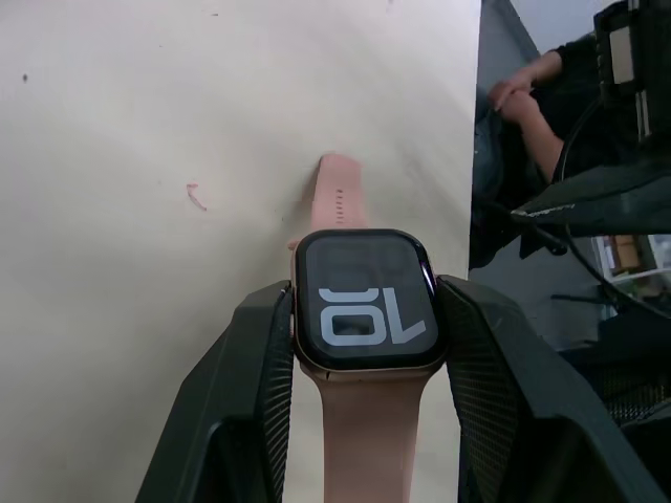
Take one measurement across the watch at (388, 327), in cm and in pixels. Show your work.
Actual span ~ 3.3 cm
Endpoints: (293, 330), (444, 326)
Span in pixels = sqrt((444 - 293)**2 + (330 - 326)**2) = 151 px
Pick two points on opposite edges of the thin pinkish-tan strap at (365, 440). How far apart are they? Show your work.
Actual span ~ 2.0 cm
Endpoints: (324, 442), (415, 439)
Span in pixels = sqrt((415 - 324)**2 + (442 - 439)**2) = 91 px
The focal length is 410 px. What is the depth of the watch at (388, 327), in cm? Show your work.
Distance from the camera = focal length * actual span / span in pixels = 410 * 3.3 / 151 = 9.0 cm
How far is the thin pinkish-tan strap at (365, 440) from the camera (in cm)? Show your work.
Distance from the camera = focal length * actual span / span in pixels = 410 * 2.0 / 91 = 9.0 cm
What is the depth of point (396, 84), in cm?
25.6
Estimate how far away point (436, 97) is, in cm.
28.9
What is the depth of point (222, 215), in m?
0.148
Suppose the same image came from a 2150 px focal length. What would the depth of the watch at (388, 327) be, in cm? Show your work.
Distance from the camera = focal length * actual span / span in pixels = 2150 * 3.3 / 151 = 47.0 cm
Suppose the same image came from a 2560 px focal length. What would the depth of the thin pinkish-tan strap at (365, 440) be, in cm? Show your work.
Distance from the camera = focal length * actual span / span in pixels = 2560 * 2.0 / 91 = 56.3 cm
